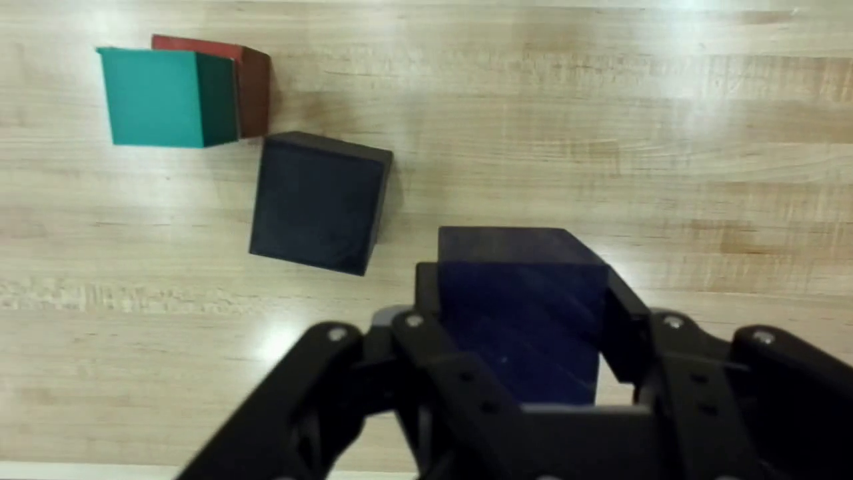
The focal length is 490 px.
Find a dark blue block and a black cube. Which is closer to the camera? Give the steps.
Dark blue block: at (520, 333), depth ≈ 14.8 cm
Black cube: at (317, 207), depth ≈ 26.0 cm
Comparison: 14.8 < 26.0
Closer to the camera: dark blue block
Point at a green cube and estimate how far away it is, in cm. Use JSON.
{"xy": [154, 97], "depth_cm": 22.6}
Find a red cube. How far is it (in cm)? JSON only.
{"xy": [254, 93], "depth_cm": 29.3}
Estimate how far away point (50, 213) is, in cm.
34.1
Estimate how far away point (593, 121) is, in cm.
32.0
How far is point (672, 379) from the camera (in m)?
0.10
